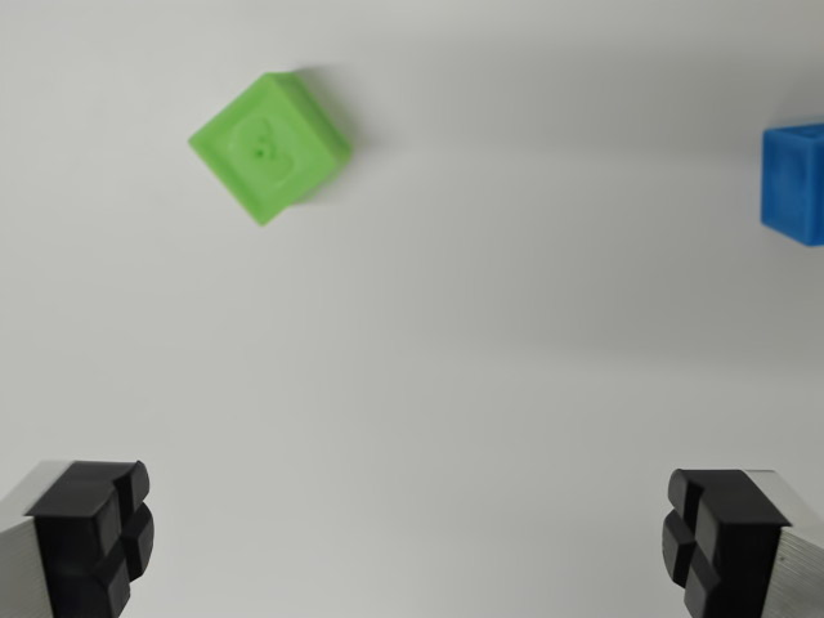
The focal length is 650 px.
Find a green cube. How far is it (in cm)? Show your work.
Location: (272, 148)
Opposite edges: (234, 99), (313, 192)
Size in pixels = √((313 − 234)² + (192 − 99)²) = 122 px
Actual size ≈ 5.8 cm
Depth = focal length × actual size / size in pixels = 650 × 5.8 / 122 = 30.9 cm
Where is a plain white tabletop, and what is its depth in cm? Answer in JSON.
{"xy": [426, 375], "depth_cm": 42.4}
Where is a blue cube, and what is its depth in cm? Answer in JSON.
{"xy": [796, 182], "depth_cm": 33.9}
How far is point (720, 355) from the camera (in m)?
0.41
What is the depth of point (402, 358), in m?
0.42
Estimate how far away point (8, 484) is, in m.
0.47
